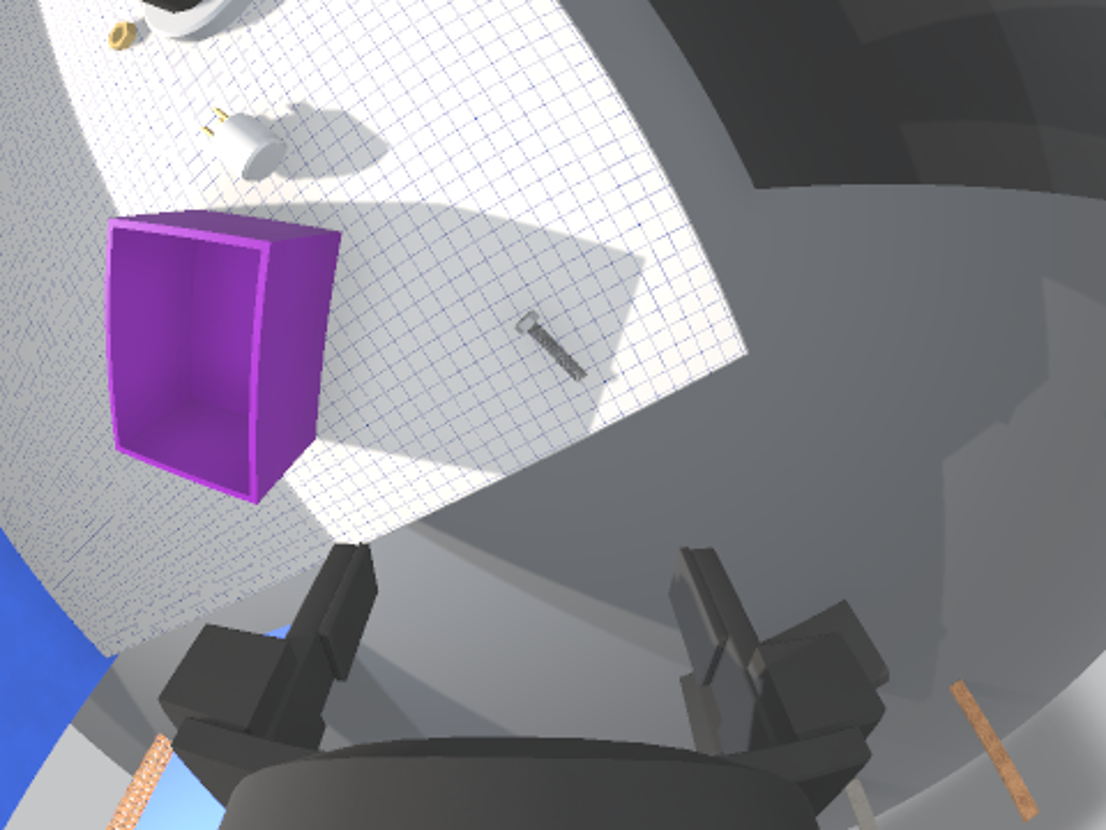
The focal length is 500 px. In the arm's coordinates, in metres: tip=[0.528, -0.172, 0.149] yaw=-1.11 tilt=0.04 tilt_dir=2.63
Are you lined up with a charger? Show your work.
Charger: pixel (245, 146)
Spot straight below the gripper: (537, 341)
Offset right in the picture ≈ -0.150 m
Offset up in the picture ≈ 0.115 m
Picture right, in the arm's axes = (cos(yaw), sin(yaw)) = (cos(-1.11), sin(-1.11)) = (0.445, -0.896)
Picture up, in the arm's axes = (-sin(yaw), cos(yaw)) = (0.896, 0.445)
Move = offset right × picture right + offset up × picture up = -0.150 × (0.445, -0.896) + 0.115 × (0.896, 0.445) = (0.036, 0.186) m
Goal = tip + move = (0.528, -0.172) + (0.036, 0.186) = (0.564, 0.014) m
Length of the move = √(0.036² + 0.186²) = 0.189 m
Lined up (within 0.02 m)? 0.189 ≥ 0.02, so no
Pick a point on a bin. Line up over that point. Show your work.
Bin: pixel (208, 337)
Spot straight below the gripper: (537, 341)
Offset right in the picture ≈ -0.209 m
Offset up in the picture ≈ 0.006 m
Picture right, in the arm's axes = (cos(yaw), sin(yaw)) = (cos(-1.11), sin(-1.11)) = (0.445, -0.896)
Picture up, in the arm's axes = (-sin(yaw), cos(yaw)) = (0.896, 0.445)
Move = offset right × picture right + offset up × picture up = -0.209 × (0.445, -0.896) + 0.006 × (0.896, 0.445) = (-0.088, 0.190) m
Goal = tip + move = (0.528, -0.172) + (-0.088, 0.190) = (0.440, 0.018) m
Length of the move = √((-0.088)² + 0.190²) = 0.209 m
Lined up already (within 0.02 m)? 0.209 ≥ 0.02, so no
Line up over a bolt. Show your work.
Bolt: pixel (549, 344)
Spot straight below the gripper: (537, 341)
Offset right in the picture ≈ 0.007 m
Offset up in the picture ≈ 0.001 m
Picture right, in the arm's axes = (cos(yaw), sin(yaw)) = (cos(-1.11), sin(-1.11)) = (0.445, -0.896)
Picture up, in the arm's axes = (-sin(yaw), cos(yaw)) = (0.896, 0.445)
Move = offset right × picture right + offset up × picture up = 0.007 × (0.445, -0.896) + 0.001 × (0.896, 0.445) = (0.004, -0.006) m
Goal = tip + move = (0.528, -0.172) + (0.004, -0.006) = (0.532, -0.178) m
Length of the move = √(0.004² + (-0.006)²) = 0.007 m
Lined up already (within 0.02 m)? 0.007 < 0.02, so yes
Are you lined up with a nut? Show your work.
Nut: pixel (123, 35)
Spot straight below the gripper: (537, 341)
Offset right in the picture ≈ -0.277 m
Offset up in the picture ≈ 0.226 m
Picture right, in the arm's axes = (cos(yaw), sin(yaw)) = (cos(-1.11), sin(-1.11)) = (0.445, -0.896)
Picture up, in the arm's axes = (-sin(yaw), cos(yaw)) = (0.896, 0.445)
Move = offset right × picture right + offset up × picture up = -0.277 × (0.445, -0.896) + 0.226 × (0.896, 0.445) = (0.079, 0.349) m
Goal = tip + move = (0.528, -0.172) + (0.079, 0.349) = (0.607, 0.177) m
Length of the move = √(0.079² + 0.349²) = 0.358 m
Lined up (within 0.02 m)? 0.358 ≥ 0.02, so no
